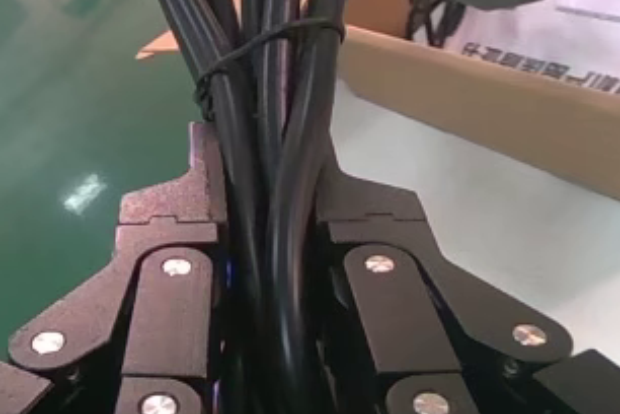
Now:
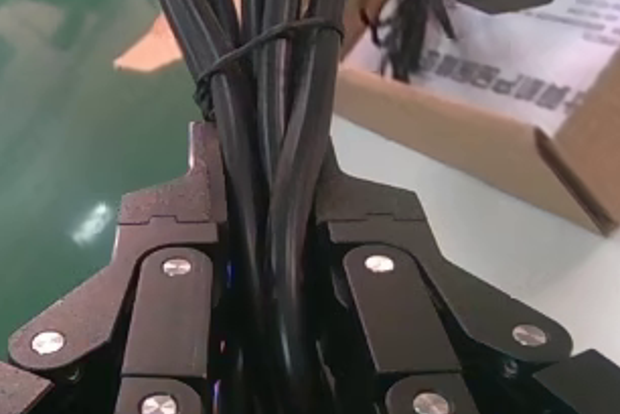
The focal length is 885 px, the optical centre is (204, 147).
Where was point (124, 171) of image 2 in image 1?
[126, 142]
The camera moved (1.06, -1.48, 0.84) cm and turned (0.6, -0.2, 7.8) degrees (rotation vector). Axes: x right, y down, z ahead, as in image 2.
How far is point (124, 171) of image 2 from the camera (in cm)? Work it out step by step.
In image 1: (126, 142)
Lens distortion: small
With the camera's turn undone = (126, 142) rotated by (-0.6, 0.2, -7.8) degrees = (130, 162)
Shift in y = 162 - 171 = -9 px, too small to triangulate
Depth ≈ 205.4 cm
